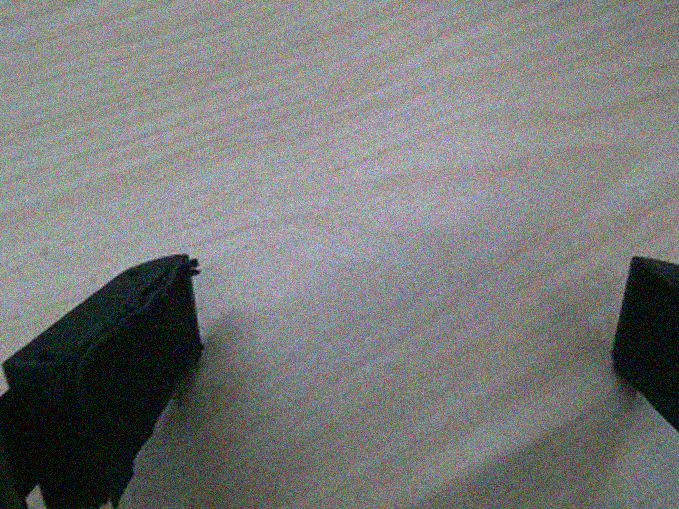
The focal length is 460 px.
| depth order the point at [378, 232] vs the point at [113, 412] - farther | The point at [378, 232] |
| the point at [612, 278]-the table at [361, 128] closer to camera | The point at [612, 278] |
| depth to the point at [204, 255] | 110 mm |
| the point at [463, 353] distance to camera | 97 mm |
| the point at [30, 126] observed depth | 131 mm |
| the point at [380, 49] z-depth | 140 mm |
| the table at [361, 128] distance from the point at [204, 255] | 54 mm |
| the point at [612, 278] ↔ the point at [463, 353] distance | 40 mm |
